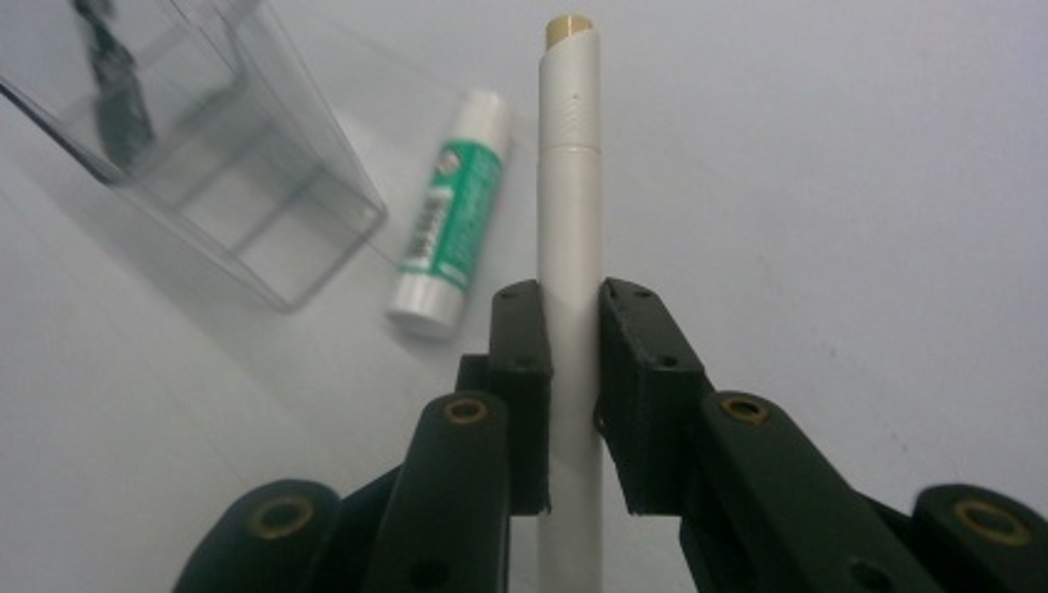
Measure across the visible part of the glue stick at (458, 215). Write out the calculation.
Physical span ≈ 2.4 cm
Endpoints: (424, 204), (488, 225)
Span in pixels = √((488 - 424)² + (225 - 204)²) = 67 px
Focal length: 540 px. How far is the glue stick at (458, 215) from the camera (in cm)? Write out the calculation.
Distance from the camera = focal length · physical span / span in pixels = 540 · 2.4 / 67 = 19.3 cm
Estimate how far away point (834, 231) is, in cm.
20.0
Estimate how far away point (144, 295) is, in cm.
22.1
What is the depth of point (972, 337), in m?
0.180
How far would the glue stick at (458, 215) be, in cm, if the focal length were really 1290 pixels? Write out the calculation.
Distance from the camera = focal length · physical span / span in pixels = 1290 · 2.4 / 67 = 46.2 cm
